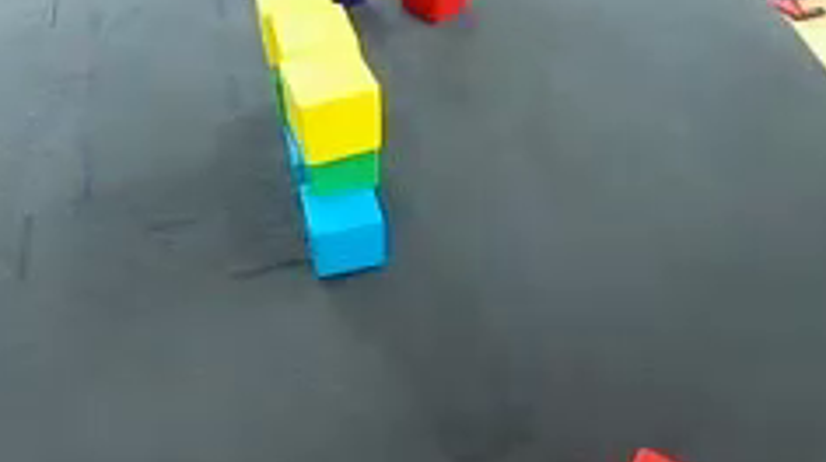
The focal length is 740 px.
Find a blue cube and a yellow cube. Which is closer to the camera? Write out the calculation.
Blue cube: at (344, 225), depth ≈ 30.1 cm
Yellow cube: at (330, 89), depth ≈ 26.0 cm
Compare the depths: 26.0 < 30.1
Answer: yellow cube
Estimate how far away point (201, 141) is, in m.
0.376
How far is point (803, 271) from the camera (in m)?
0.314
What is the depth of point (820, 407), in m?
0.273
